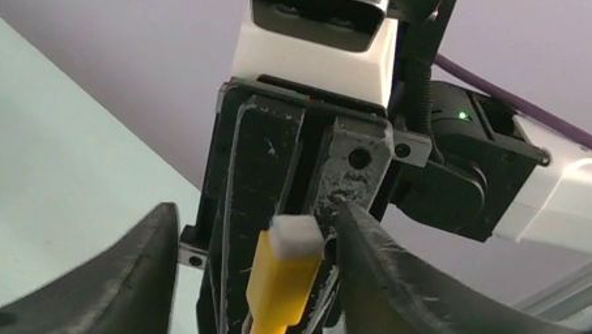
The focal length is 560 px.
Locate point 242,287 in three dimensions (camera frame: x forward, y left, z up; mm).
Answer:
(189, 18, -40)

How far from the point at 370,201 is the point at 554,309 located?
1.966 feet

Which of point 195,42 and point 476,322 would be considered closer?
point 476,322

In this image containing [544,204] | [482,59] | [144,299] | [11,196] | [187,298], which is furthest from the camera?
[482,59]

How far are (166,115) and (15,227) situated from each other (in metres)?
0.271

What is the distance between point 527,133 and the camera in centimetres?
30.1

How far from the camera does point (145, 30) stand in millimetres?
639

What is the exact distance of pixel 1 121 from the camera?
1.664 ft

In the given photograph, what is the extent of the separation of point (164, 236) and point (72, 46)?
1.987 feet

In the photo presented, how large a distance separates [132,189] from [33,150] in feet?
0.365

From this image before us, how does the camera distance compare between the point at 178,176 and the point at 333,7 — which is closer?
the point at 333,7

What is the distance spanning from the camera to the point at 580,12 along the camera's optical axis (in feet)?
1.909

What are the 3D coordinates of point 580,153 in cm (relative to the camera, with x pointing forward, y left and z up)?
(30.4, -15.0, 0.8)

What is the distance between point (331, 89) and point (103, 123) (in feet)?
1.557

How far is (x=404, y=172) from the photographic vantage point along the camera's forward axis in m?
0.266

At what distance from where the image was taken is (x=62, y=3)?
2.068ft

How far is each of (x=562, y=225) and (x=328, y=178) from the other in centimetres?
17.1

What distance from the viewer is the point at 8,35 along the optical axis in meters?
0.587

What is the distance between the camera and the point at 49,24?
2.105 feet

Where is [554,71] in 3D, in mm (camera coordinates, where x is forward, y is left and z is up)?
(613, -277, 104)

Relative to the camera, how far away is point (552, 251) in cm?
70.9

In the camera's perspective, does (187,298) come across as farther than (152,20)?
No

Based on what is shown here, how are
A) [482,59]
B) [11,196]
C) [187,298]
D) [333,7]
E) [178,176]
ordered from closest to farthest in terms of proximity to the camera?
1. [333,7]
2. [11,196]
3. [187,298]
4. [482,59]
5. [178,176]
